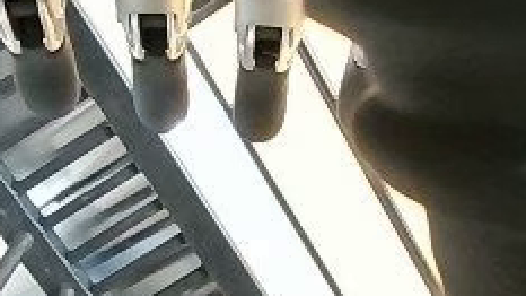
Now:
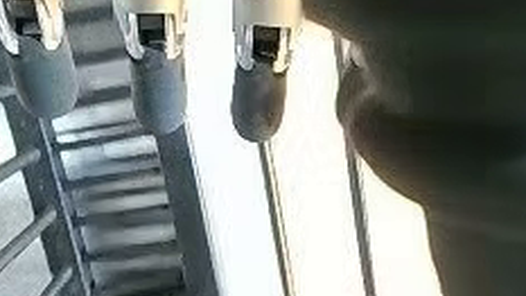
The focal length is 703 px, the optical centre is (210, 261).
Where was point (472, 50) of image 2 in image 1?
on the gripper
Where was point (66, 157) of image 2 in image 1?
[59, 228]
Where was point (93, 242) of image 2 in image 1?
out of view
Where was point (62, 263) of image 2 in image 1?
out of view
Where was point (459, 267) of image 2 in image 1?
on the gripper
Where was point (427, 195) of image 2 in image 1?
on the gripper
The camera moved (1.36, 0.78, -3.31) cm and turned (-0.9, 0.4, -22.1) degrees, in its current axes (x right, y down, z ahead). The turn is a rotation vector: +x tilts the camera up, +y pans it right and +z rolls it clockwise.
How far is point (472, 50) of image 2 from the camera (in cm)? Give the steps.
Match in image 1: it moves with the camera, so can't triangulate
Estimated depth ≈ 5.4 cm
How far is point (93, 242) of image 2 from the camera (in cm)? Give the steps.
Match in image 1: out of view, so can't triangulate
Estimated depth ≈ 40.0 cm
